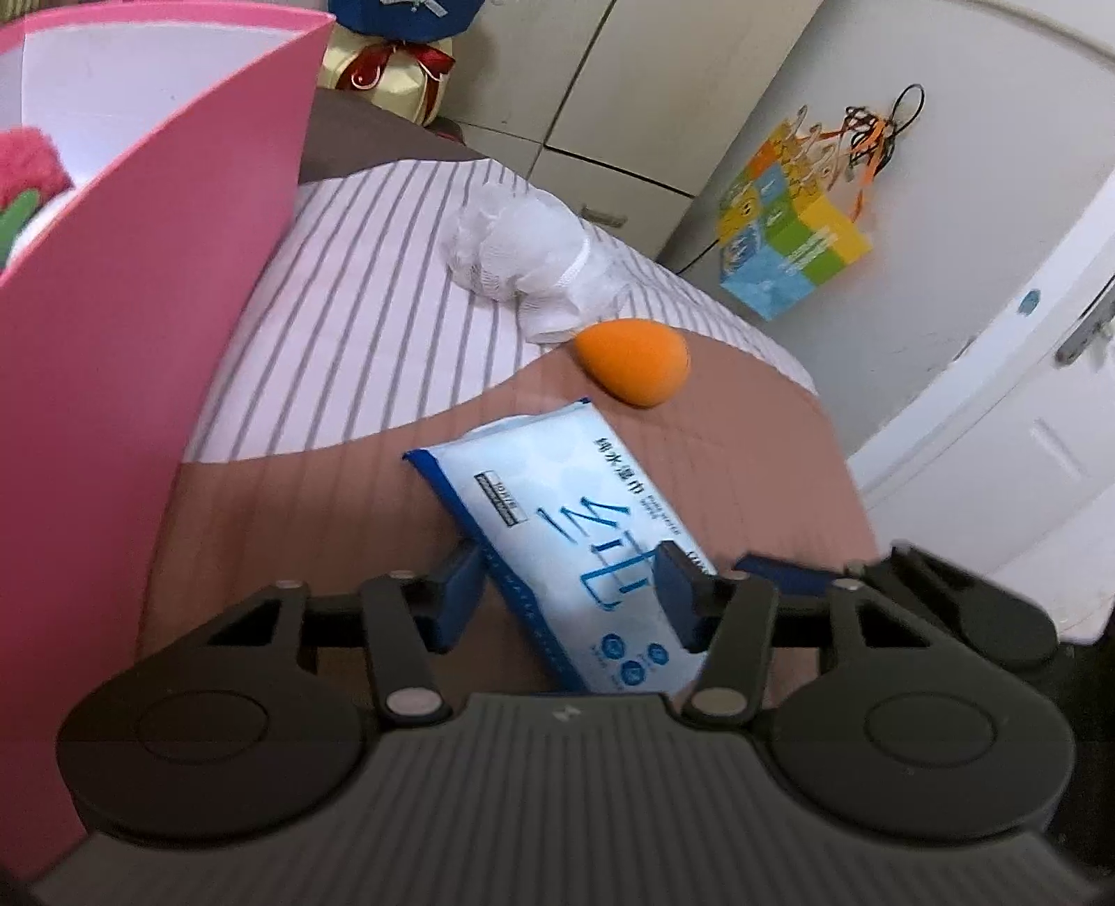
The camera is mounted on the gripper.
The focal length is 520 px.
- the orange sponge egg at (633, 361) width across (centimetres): 5.2
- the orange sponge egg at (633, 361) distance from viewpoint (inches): 8.8
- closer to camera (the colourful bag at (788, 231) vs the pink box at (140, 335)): pink box
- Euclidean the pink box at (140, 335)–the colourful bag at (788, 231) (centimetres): 65.2
